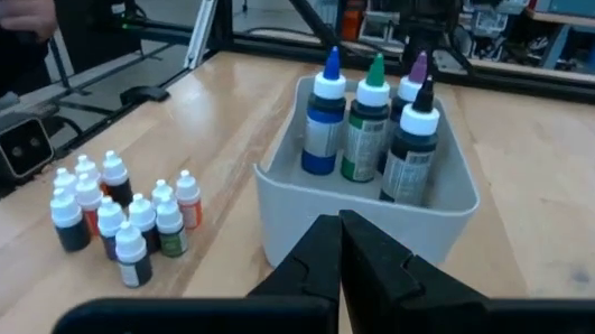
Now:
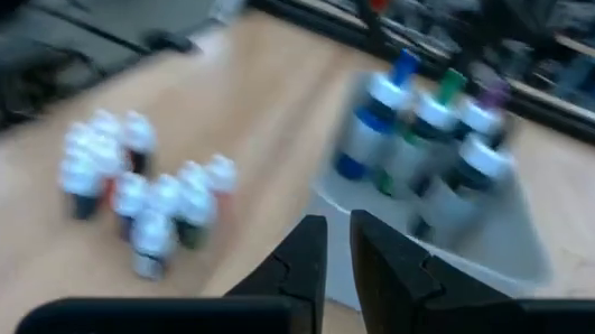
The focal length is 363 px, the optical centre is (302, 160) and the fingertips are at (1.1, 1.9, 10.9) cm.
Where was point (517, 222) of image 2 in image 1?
[455, 169]
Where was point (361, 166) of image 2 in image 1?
[324, 160]
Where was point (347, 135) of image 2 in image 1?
[305, 135]
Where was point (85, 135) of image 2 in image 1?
[68, 178]
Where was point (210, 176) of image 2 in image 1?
[175, 190]
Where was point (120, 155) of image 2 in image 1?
[98, 188]
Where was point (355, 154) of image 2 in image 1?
[314, 149]
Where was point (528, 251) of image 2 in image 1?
[464, 189]
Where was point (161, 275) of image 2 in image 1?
[146, 282]
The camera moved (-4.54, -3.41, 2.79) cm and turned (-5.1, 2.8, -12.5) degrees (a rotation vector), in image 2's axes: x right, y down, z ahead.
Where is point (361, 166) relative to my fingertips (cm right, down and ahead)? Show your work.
In image 1: (324, 160)
Lens distortion: small
Corrected for the turn = (324, 160) rotated by (5.1, -2.8, 12.5) degrees = (309, 131)
Parallax in x = 309 - 361 = -52 px
Pixels from centre = 309 - 302 = 7 px
Depth = (focal length × move right - pixels from centre × move ahead) / parallax = (363 × (-4.54) - 7 × 2.79) / (-52) = (-1648.02 - 19.53) / (-52) = -1667.55 / (-52) = 32.1 cm
Right of the camera = (x - centre x) × depth / focal length = (361 - 302) × 32.1 / 363 = 5.2 cm
Down from the camera = (y - centre y) × depth / focal length = (166 - 160) × 32.1 / 363 = 0.5 cm
Offset = (right, down, depth) - fingertips = (5.2, 0.5, 32.1) - (1.1, 1.9, 10.9) = (4.1, -1.4, 21.2) cm
If I closed now, would that point be between the fingertips? no
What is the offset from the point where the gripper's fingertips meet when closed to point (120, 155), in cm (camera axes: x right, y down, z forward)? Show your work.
In image 1: (98, 188)
Lens distortion: small
Corrected for the turn = (98, 188) rotated by (5.1, -2.8, 12.5) degrees = (76, 108)
Parallax in y = 108 - 155 = -47 px
Pixels from centre = 108 - 160 = -52 px
Depth = (focal length × move down - pixels from centre × move ahead) / parallax = (363 × (-3.41) - (-52) × 2.79) / (-47) = (-1237.83 - (-145.08)) / (-47) = -1092.75 / (-47) = 23.2 cm
Right of the camera ≈ -11.8 cm
Down from the camera ≈ -0.3 cm
Offset = (right, down, depth) - fingertips = (-11.8, -0.3, 23.2) - (1.1, 1.9, 10.9) = (-12.9, -2.2, 12.3) cm
If I closed now, would that point be between the fingertips? no
